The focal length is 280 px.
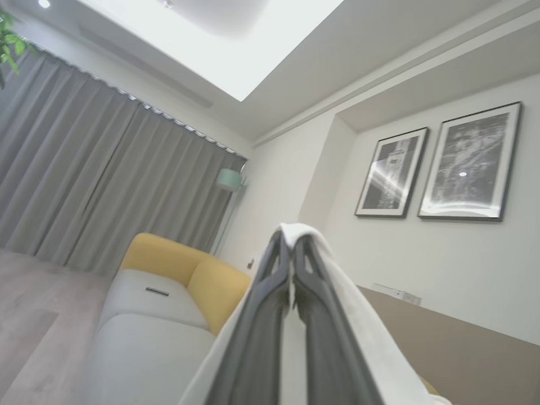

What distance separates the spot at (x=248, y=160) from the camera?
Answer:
13.3 feet
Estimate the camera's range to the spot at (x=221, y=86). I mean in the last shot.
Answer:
9.8 feet
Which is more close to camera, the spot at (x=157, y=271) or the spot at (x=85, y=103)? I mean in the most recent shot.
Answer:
The spot at (x=157, y=271)
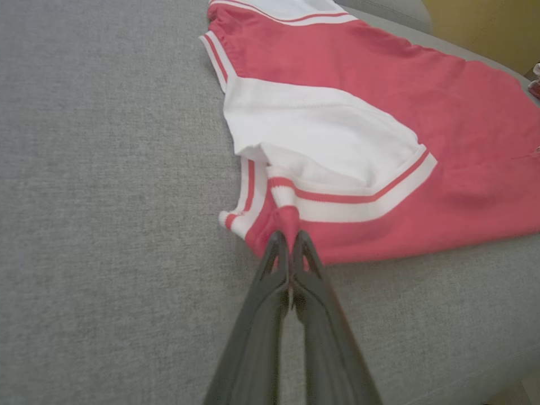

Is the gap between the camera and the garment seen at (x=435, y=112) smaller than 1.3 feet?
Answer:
Yep
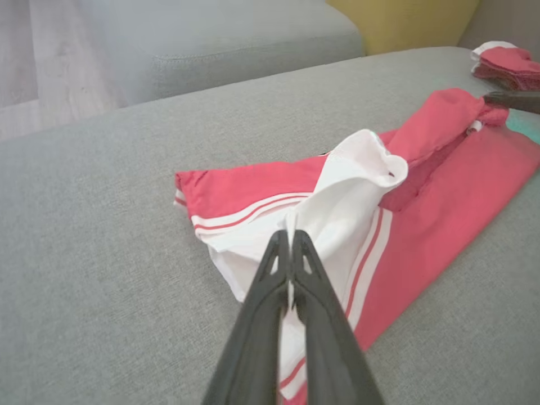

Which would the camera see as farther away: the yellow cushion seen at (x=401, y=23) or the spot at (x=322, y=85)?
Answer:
The yellow cushion seen at (x=401, y=23)
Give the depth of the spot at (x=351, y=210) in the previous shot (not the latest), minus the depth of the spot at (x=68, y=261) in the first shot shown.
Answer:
-9.8 feet
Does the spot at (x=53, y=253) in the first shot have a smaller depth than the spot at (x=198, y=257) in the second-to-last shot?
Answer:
Nope
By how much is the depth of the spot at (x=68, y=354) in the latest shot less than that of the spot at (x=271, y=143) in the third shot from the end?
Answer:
10.7 feet
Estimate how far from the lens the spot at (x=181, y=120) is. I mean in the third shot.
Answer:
1.1 feet
